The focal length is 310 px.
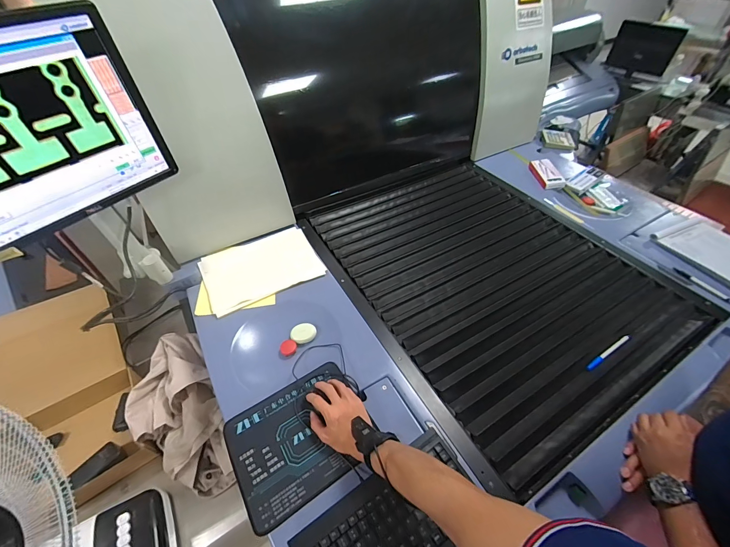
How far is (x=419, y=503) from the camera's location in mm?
380

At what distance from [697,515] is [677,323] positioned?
504mm

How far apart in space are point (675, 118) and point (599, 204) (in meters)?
1.640

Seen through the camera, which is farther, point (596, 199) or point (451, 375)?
point (596, 199)

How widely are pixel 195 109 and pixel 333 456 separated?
854 millimetres

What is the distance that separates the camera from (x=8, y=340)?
928 millimetres

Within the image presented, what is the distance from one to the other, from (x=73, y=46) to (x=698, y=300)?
145.4 cm

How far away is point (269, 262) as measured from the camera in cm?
93.2

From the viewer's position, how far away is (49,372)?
0.957 m

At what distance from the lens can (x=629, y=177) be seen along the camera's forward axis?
2183 mm

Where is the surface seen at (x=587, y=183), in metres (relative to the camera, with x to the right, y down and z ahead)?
(0.796, -0.320, 1.123)

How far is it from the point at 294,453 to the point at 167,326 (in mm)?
1045

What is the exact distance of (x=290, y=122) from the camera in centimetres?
204.5

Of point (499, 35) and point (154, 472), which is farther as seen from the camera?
point (499, 35)

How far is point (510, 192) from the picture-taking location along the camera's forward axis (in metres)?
1.122

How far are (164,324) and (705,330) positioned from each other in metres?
1.795

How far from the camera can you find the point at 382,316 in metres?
0.796

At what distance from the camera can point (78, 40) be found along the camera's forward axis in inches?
20.13

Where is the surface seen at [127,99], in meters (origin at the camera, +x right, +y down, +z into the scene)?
(-0.446, -0.328, 0.592)

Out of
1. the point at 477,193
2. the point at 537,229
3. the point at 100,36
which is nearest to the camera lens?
the point at 100,36

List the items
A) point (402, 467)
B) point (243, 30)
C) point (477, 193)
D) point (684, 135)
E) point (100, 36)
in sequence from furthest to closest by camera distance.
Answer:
point (684, 135) → point (477, 193) → point (243, 30) → point (100, 36) → point (402, 467)

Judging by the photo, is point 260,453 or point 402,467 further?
point 260,453

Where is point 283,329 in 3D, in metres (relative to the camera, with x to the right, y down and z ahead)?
(-0.203, 0.139, 0.784)
